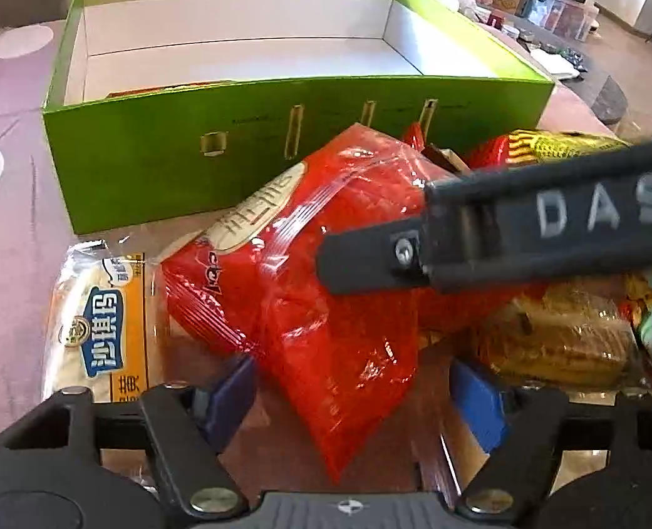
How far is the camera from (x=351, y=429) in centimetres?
12.9

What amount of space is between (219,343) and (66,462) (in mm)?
91

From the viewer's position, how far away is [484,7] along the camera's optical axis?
3.494 feet

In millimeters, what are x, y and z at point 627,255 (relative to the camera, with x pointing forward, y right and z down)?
(64, 48, -1)

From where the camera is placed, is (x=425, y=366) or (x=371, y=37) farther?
(x=371, y=37)

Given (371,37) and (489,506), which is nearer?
(489,506)

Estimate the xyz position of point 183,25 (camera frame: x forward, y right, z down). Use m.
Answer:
(0.308, -0.108, -0.177)

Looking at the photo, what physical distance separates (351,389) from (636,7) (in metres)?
4.534

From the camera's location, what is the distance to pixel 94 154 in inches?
6.20

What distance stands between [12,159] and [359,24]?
11.46 inches

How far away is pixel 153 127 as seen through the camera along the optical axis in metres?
0.160

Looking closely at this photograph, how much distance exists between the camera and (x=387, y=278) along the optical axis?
10.5cm

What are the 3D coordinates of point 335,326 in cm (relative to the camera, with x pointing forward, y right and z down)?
(13.1, 0.3, 1.7)

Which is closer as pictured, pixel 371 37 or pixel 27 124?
pixel 27 124

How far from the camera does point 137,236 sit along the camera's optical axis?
0.191 m

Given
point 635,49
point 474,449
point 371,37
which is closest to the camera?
point 474,449

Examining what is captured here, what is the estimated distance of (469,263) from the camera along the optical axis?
0.085 metres

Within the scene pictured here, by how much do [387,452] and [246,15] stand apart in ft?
1.041

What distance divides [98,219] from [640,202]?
0.615 feet

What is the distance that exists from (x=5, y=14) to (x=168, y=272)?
19.19 inches

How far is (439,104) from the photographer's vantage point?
0.209 metres

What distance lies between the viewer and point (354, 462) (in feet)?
0.503

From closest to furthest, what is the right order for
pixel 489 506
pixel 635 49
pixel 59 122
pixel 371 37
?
1. pixel 489 506
2. pixel 59 122
3. pixel 371 37
4. pixel 635 49
